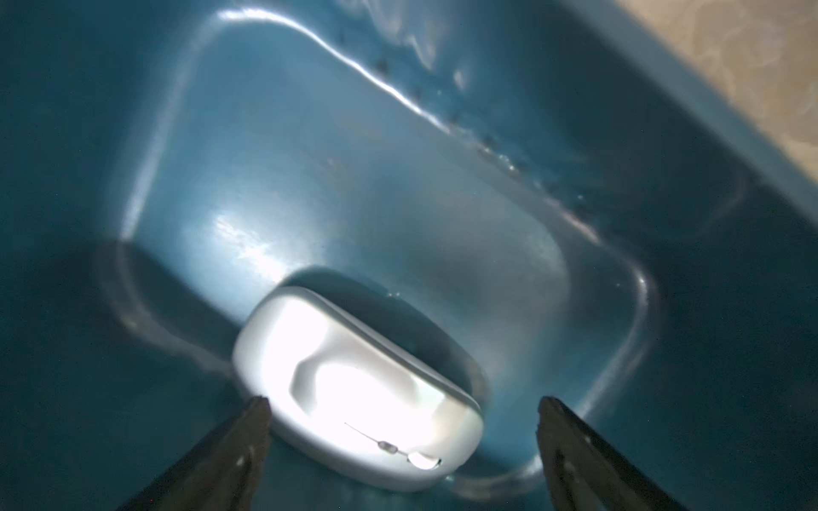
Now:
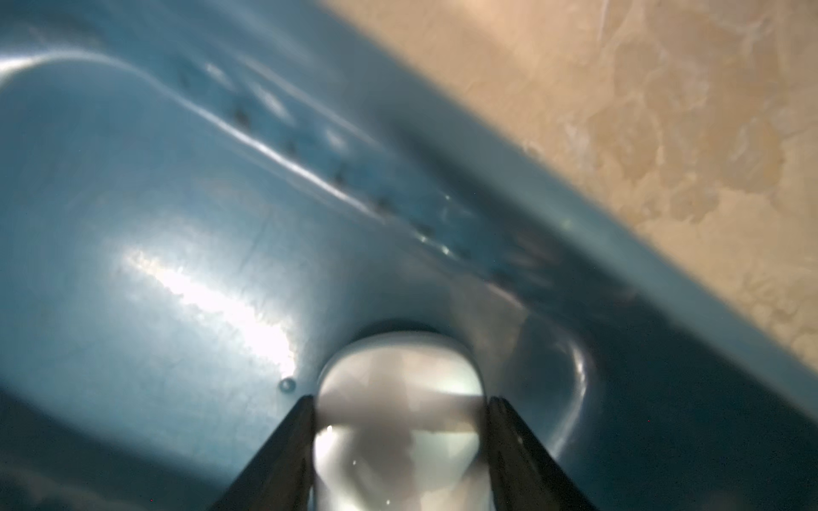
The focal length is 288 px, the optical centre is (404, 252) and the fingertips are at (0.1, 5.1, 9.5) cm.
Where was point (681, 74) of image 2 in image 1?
[758, 32]
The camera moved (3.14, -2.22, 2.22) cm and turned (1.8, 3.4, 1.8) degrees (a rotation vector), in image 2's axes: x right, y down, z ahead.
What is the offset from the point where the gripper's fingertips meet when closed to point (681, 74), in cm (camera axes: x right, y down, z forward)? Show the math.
Same point in image 1: (758, 32)
Lens distortion: small
Corrected for the turn = (758, 32) rotated by (-1.8, -3.4, -1.8) degrees = (705, 50)
Parallax in x = 705 - 681 = 24 px
Pixels from centre = 705 - 404 = 301 px
Depth = (focal length · move right - pixels from centre · move ahead) / parallax = (288 · 3.14 - 301 · 2.22) / 24 = (904.32 - 668.22) / 24 = 236.1 / 24 = 9.8 cm
Right of the camera ≈ 9.5 cm
Down from the camera ≈ -5.7 cm
From the fingertips = (right, down, depth) - fingertips = (9.5, -5.7, 9.8) - (0.1, 5.1, 9.5) = (9.4, -10.8, 0.3) cm
Between the fingers? no
